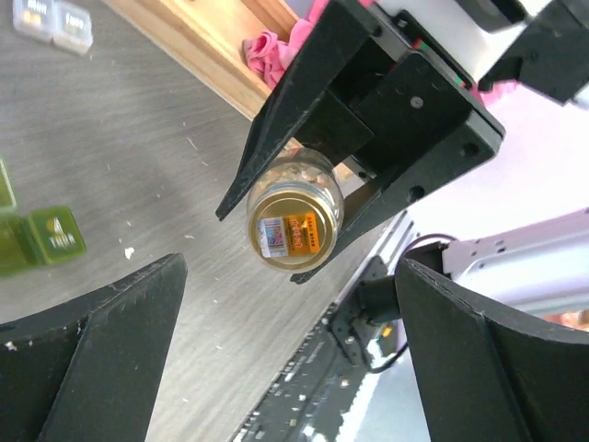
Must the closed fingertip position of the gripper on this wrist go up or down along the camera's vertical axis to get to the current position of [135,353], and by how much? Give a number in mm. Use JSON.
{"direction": "down", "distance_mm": 21}

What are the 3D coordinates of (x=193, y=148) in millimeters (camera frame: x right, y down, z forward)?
(-115, -84, 411)

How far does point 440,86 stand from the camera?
6.40 inches

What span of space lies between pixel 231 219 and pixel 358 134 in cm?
24.1

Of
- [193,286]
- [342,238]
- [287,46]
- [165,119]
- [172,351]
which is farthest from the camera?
[287,46]

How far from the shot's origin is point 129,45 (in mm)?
392

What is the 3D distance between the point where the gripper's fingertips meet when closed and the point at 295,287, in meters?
0.312

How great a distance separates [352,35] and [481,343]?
0.129 metres

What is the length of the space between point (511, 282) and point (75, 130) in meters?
0.460

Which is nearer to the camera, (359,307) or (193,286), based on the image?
(193,286)

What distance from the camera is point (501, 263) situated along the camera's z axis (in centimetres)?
39.0

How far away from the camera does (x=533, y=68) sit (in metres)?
0.207

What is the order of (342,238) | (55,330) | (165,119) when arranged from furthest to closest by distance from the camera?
(165,119) > (342,238) > (55,330)

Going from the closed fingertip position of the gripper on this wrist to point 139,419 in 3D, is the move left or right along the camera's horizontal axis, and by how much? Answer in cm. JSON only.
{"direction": "left", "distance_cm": 4.4}

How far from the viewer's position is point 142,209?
0.339 m

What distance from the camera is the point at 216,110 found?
0.459 metres

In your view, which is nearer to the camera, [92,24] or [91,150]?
[91,150]

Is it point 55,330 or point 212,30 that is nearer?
point 55,330

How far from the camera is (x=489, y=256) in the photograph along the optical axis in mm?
401

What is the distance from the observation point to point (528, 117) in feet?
2.016

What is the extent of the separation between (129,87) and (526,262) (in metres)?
0.455

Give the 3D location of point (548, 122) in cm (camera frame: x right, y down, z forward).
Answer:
(43.1, -16.9, 60.4)

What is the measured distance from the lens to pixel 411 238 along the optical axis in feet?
2.504

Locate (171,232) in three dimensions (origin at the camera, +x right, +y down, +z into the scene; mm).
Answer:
(-121, 10, 353)

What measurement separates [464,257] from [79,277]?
0.396 m

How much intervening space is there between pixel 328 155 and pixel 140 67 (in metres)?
0.281

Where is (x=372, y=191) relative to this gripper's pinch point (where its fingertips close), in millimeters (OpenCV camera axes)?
(44, -33, 45)
